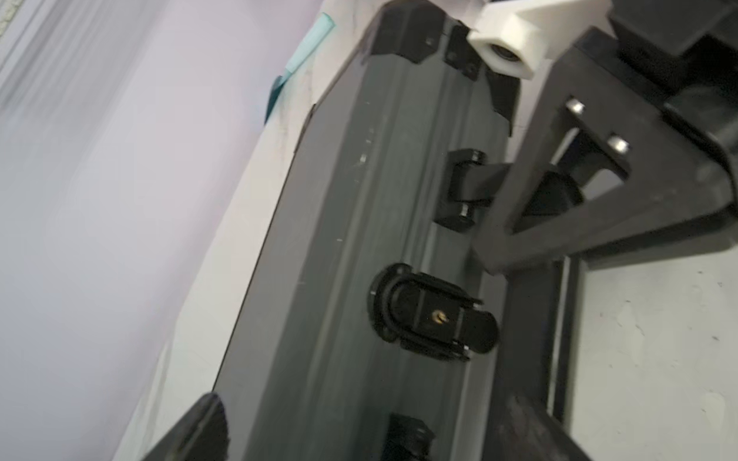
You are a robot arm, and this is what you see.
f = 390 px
The surface at (x=312, y=266) is how far from the camera? Answer: 17 centimeters
Find the distance between the round lock at (x=428, y=314) and the camera. Answer: 18 centimeters
How far off is the surface at (x=40, y=187) from whoever took this picture? Answer: 49 centimeters
Quick one: depth of the surface at (x=704, y=104)? Answer: 10 centimeters
Of the surface at (x=677, y=217) and the surface at (x=409, y=318), is the latter farther from the camera? Answer: yes
Give the 3D distance separating the surface at (x=312, y=266) and the round lock at (x=428, y=314). Answer: 5 centimeters
Which is nearer to the camera, would you say: the surface at (x=398, y=208) or the surface at (x=662, y=12)? Answer: the surface at (x=662, y=12)
